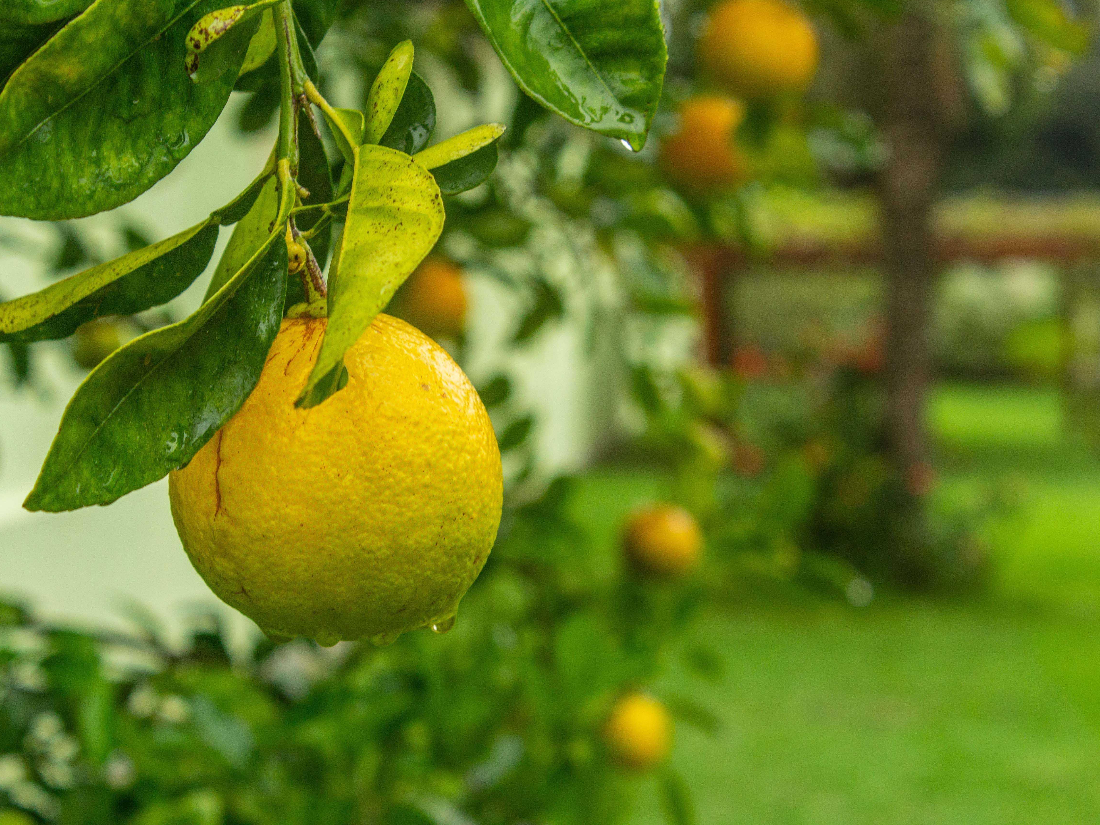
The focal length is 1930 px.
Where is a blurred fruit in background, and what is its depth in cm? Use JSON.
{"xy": [706, 145], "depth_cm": 122.2}
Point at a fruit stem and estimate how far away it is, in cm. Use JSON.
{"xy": [310, 270], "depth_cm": 51.8}
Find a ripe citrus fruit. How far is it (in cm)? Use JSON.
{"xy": [346, 492], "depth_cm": 50.0}
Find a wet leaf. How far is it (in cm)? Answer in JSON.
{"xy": [87, 296], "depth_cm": 48.1}
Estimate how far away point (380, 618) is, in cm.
50.9
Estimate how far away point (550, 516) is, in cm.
126.1
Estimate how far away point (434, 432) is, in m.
0.509
